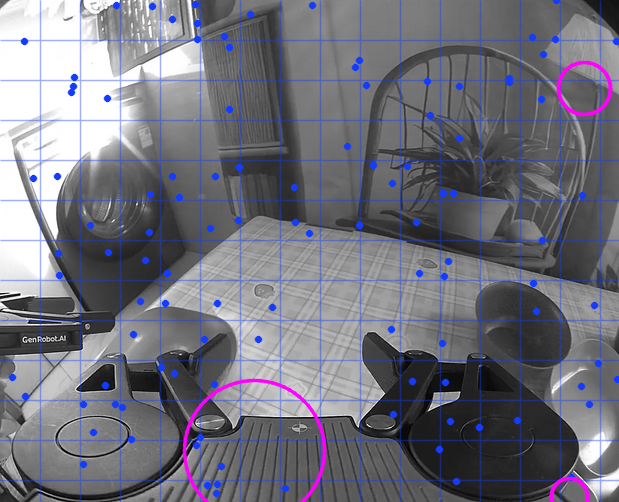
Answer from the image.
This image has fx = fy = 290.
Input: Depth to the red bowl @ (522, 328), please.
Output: 0.243 metres
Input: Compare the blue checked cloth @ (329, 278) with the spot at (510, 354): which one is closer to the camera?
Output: the spot at (510, 354)
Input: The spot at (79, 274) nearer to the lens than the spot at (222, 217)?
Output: yes
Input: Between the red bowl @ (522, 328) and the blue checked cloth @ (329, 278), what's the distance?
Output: 0.250 metres
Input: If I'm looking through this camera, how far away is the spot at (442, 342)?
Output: 0.265 metres
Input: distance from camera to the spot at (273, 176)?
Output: 0.563 metres
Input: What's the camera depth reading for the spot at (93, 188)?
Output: 0.907 metres
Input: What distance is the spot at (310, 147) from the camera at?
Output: 0.498 metres
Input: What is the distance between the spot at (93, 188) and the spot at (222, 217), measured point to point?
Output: 0.587 metres
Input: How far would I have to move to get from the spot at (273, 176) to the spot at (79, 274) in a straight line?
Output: 0.912 metres
